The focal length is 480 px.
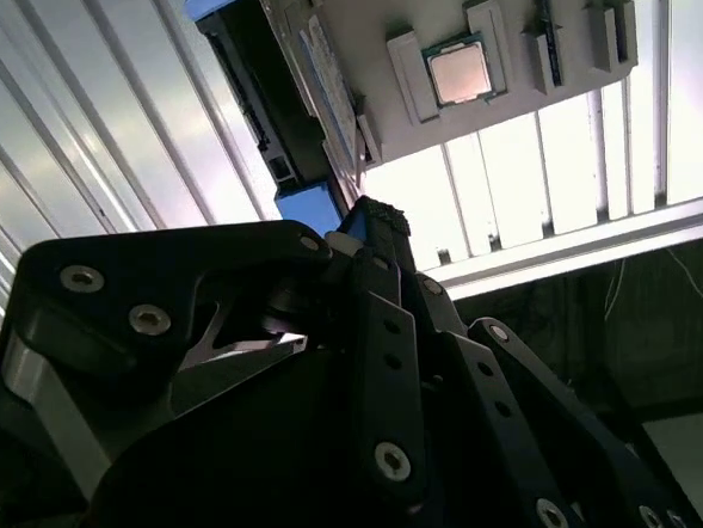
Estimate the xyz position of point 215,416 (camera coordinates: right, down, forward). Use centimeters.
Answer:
(-2.0, 2.2, 6.9)

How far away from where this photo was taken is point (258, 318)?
0.351 ft

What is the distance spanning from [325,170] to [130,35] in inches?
8.08

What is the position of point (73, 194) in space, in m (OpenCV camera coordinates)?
(-0.209, -0.052, 0.350)

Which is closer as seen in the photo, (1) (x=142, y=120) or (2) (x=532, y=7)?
(2) (x=532, y=7)

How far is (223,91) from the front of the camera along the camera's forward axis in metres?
0.307

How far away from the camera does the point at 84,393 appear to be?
0.225ft

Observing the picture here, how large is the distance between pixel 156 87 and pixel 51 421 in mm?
286

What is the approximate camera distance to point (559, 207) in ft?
1.142

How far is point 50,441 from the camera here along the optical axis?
2.95 inches

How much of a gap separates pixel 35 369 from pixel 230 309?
3.9cm

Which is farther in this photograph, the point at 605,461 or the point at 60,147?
the point at 60,147

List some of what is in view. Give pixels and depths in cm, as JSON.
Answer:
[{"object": "small grey chip", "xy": [458, 71], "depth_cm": 28.0}]

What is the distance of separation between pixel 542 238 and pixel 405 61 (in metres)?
0.175

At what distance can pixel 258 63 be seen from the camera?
0.497ft

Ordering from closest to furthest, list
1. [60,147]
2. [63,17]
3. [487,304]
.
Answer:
[63,17]
[60,147]
[487,304]

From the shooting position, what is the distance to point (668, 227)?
356 mm

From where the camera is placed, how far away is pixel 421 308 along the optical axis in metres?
0.117
